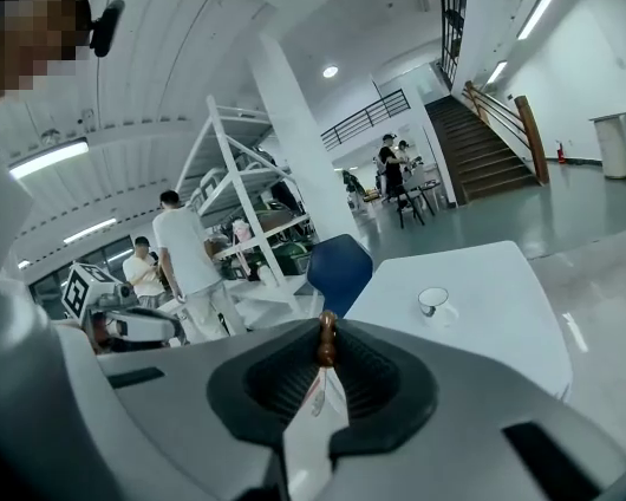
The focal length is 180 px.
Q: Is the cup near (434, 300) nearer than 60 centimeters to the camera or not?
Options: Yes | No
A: Yes
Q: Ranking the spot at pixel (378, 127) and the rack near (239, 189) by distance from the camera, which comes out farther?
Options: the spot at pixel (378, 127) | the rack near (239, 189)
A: the spot at pixel (378, 127)
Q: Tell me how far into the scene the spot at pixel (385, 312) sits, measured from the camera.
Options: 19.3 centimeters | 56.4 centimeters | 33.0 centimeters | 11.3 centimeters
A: 56.4 centimeters
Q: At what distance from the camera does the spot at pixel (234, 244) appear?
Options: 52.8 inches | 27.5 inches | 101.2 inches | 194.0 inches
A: 52.8 inches
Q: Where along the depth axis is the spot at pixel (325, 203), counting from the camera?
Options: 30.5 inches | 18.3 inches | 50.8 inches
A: 50.8 inches
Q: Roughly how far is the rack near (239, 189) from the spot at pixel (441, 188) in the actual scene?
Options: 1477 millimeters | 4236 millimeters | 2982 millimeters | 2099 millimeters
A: 2982 millimeters
